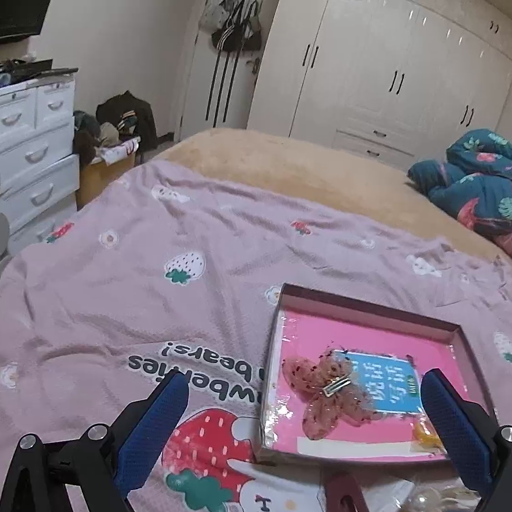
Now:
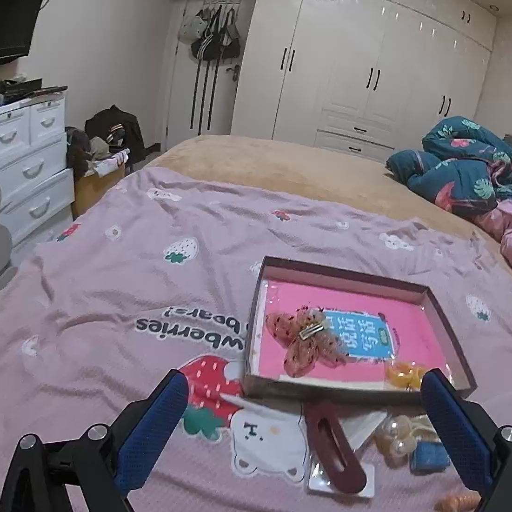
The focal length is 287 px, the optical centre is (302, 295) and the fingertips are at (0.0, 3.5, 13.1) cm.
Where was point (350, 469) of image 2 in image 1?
out of view
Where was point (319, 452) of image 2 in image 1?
out of view
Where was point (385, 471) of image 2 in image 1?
out of view
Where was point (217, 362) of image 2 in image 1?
[224, 418]
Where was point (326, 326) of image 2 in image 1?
[353, 380]
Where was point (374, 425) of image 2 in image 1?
[400, 498]
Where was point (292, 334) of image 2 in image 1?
[314, 388]
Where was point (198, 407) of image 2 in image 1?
[201, 476]
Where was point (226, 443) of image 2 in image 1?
out of view
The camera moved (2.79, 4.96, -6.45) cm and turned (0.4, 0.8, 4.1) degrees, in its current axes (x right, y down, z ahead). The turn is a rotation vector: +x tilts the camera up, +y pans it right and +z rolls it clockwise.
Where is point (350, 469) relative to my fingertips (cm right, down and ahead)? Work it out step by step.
Match in image 1: out of view, so can't triangulate
Depth ≈ 21.7 cm
Right of the camera ≈ 4.2 cm
Down from the camera ≈ 15.4 cm
From the fingertips = (right, down, depth) − fingertips = (4.2, 15.4, 21.7) − (0.0, 3.5, 13.1) = (4.2, 11.9, 8.6) cm
Is that point where the fingertips would close? no
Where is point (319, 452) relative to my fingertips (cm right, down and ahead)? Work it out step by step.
Match in image 1: out of view, so can't triangulate
Depth ≈ 24.2 cm
Right of the camera ≈ 1.6 cm
Down from the camera ≈ 14.9 cm
From the fingertips = (right, down, depth) − fingertips = (1.6, 14.9, 24.2) − (0.0, 3.5, 13.1) = (1.6, 11.4, 11.1) cm
Is that point where the fingertips would close? no
